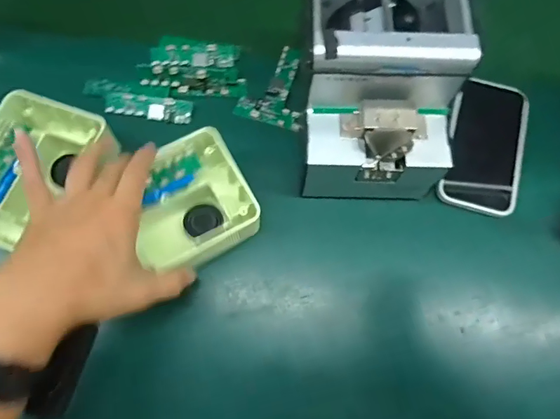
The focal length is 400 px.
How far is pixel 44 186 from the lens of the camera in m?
0.309

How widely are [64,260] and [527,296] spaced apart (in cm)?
44.8

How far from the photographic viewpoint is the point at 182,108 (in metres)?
0.431

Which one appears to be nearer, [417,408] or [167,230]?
[167,230]

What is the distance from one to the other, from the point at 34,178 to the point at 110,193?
5.6 centimetres

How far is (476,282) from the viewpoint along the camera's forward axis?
46.4 cm

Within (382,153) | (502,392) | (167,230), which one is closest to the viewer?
(382,153)

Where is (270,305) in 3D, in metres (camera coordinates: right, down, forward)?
(-0.011, 0.116, 0.485)

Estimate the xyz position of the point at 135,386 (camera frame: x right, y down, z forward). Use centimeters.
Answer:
(-14.0, 17.2, 38.7)

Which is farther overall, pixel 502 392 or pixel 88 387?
pixel 502 392

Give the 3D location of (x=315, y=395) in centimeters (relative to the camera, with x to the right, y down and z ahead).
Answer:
(4.1, 21.7, 46.5)

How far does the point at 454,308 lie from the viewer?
473 millimetres

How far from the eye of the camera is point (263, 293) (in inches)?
19.08

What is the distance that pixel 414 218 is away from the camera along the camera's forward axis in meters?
0.493

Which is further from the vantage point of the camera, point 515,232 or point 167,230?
point 515,232

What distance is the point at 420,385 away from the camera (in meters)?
0.467

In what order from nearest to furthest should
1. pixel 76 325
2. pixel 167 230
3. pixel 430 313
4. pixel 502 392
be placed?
pixel 76 325 → pixel 167 230 → pixel 502 392 → pixel 430 313

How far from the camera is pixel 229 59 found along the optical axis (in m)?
0.458

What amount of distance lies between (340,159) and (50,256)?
231 mm

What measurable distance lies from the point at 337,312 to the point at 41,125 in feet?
1.289

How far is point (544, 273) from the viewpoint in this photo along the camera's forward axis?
16.58 inches

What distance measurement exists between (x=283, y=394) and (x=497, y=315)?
0.257m

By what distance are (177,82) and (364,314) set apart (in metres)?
0.353
